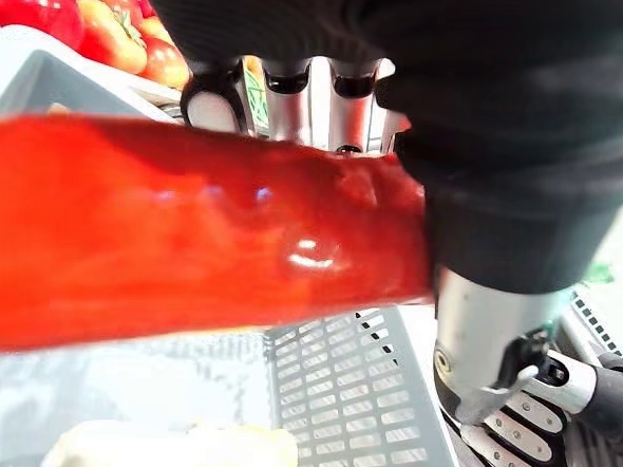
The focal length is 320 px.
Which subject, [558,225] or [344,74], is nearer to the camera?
[558,225]

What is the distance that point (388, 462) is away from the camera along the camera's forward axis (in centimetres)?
23.1

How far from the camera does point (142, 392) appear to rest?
0.26m

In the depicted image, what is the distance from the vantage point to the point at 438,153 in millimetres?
61

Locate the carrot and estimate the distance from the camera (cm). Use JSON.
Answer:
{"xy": [193, 227], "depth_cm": 7.9}

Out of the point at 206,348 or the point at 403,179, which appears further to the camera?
the point at 206,348

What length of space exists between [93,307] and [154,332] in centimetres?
1.6

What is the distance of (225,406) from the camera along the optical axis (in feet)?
0.95

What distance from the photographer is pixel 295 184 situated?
0.09 m

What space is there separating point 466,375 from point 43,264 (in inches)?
4.35

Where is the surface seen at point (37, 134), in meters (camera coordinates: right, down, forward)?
(-0.062, -0.023, 0.077)

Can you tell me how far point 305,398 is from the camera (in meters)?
0.30

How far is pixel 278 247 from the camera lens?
3.18 inches

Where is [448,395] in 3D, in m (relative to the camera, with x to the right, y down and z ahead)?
(0.045, 0.053, 0.103)

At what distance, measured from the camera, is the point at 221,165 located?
0.08m

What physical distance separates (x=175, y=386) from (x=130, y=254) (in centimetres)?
24.3

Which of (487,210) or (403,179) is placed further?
(403,179)

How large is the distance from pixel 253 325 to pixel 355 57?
0.08 meters
